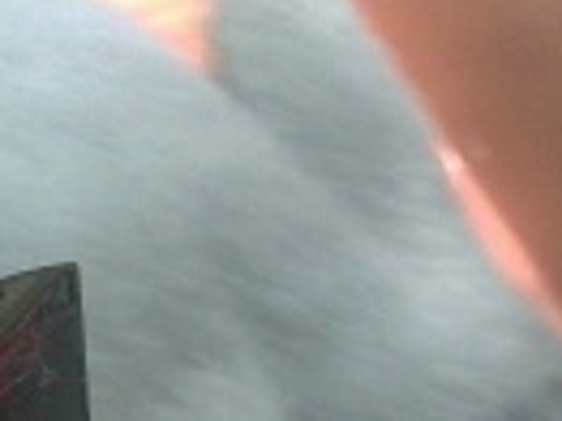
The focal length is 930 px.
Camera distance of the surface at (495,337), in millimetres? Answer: Approximately 158 mm
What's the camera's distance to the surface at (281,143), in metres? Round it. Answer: Approximately 0.17 m
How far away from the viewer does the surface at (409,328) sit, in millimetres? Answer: Approximately 152 mm
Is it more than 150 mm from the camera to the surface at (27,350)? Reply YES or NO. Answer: NO
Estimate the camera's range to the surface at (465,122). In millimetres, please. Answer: Approximately 229 mm
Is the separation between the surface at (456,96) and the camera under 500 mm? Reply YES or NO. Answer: YES
